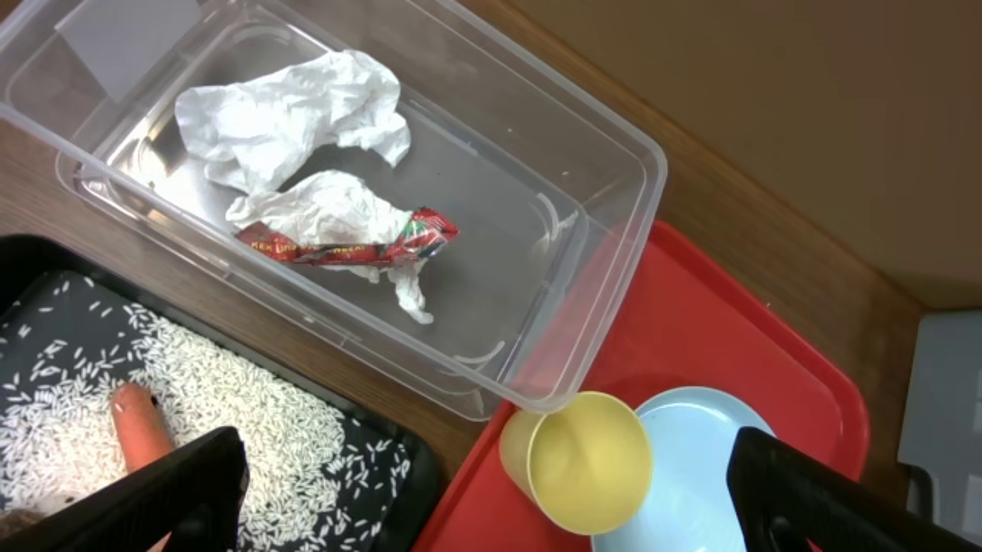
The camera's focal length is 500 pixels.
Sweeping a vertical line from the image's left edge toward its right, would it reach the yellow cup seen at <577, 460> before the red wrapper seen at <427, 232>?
No
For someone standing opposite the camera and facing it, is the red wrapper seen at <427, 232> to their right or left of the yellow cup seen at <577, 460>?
Right
